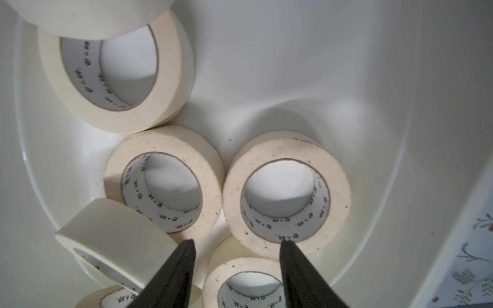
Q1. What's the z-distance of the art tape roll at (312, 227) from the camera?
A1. From the viewpoint of this photo, the art tape roll at (312, 227) is 174 millimetres away.

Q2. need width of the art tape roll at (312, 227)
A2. The art tape roll at (312, 227) measures 120 millimetres across.

